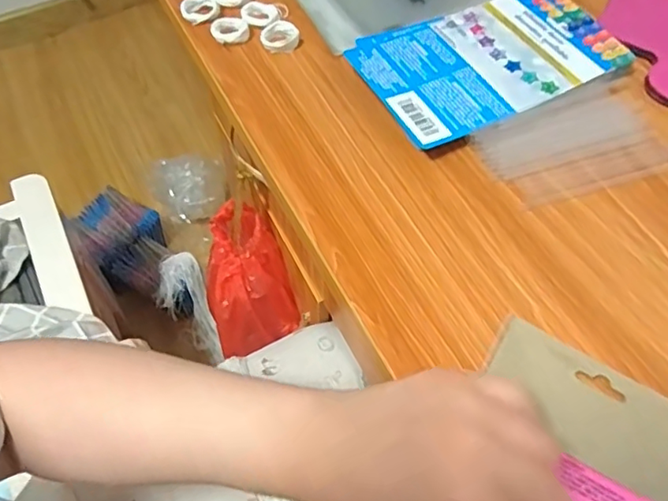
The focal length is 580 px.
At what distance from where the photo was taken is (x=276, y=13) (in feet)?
1.67

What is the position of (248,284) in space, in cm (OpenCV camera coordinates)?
(-9.4, 3.7, 62.4)

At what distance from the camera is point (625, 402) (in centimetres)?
32.7

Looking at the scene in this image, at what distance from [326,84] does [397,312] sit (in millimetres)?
214

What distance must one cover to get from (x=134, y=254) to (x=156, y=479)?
0.91 metres

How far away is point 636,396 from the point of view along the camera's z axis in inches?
12.98

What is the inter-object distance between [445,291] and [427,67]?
193 millimetres

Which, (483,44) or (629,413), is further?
(483,44)

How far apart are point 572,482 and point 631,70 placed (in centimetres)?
32.4

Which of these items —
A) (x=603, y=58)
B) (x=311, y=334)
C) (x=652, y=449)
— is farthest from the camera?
(x=311, y=334)

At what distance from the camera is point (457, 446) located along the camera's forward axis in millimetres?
241

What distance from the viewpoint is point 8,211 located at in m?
0.87

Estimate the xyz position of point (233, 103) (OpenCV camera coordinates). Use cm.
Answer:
(-8.2, -11.8, 46.3)

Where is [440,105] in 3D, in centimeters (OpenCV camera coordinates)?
(7.7, -10.7, 43.3)

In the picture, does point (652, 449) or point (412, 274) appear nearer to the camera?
point (652, 449)

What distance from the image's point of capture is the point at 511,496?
0.774ft

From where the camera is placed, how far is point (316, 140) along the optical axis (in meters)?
0.44

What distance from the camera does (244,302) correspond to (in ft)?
2.06

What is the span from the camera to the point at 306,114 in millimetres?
451

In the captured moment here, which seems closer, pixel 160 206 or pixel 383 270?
pixel 383 270

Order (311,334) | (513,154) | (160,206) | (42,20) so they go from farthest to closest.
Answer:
(42,20)
(160,206)
(311,334)
(513,154)

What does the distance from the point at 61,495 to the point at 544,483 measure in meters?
0.40

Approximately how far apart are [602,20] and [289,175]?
298 millimetres
